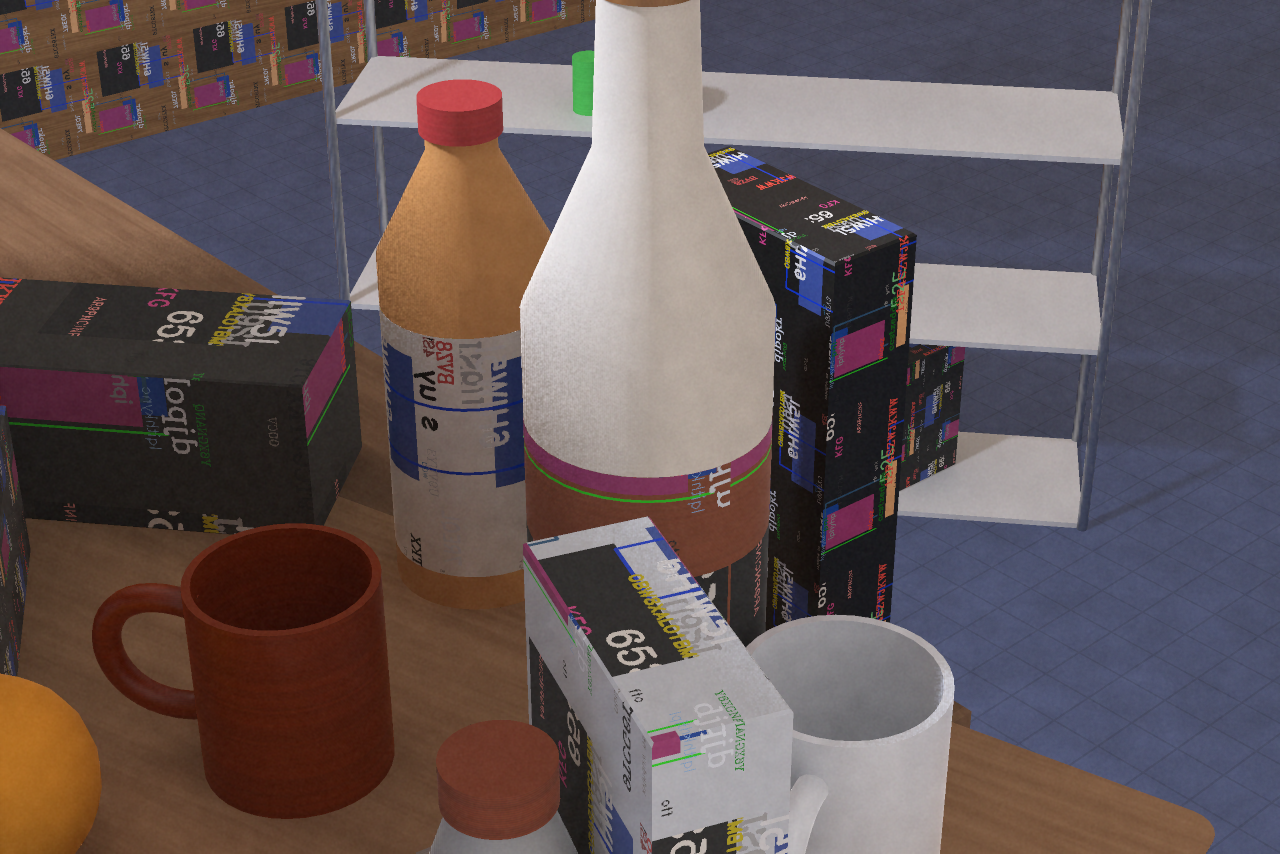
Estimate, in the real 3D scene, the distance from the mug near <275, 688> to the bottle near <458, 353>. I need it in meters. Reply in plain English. It comes to 0.144 metres.
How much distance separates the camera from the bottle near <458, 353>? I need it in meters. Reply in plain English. Roughly 0.778 metres.
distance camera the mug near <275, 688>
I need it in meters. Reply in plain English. Roughly 0.702 metres.
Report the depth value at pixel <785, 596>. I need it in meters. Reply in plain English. Close to 0.746 metres.
